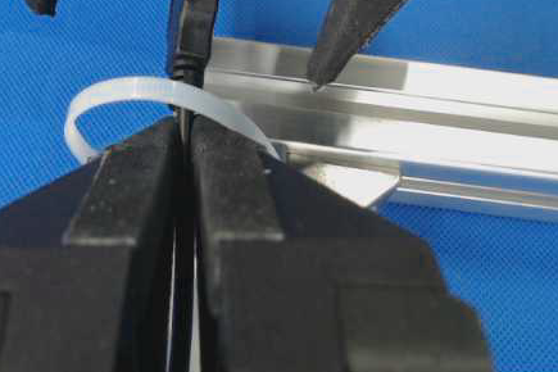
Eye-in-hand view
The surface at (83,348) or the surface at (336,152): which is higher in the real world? the surface at (83,348)
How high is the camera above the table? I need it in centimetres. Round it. 21 cm
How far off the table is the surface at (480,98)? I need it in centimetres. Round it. 3 cm
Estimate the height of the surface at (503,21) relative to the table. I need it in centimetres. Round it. 0 cm
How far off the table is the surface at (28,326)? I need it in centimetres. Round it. 15 cm
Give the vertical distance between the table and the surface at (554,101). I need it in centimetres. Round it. 3 cm
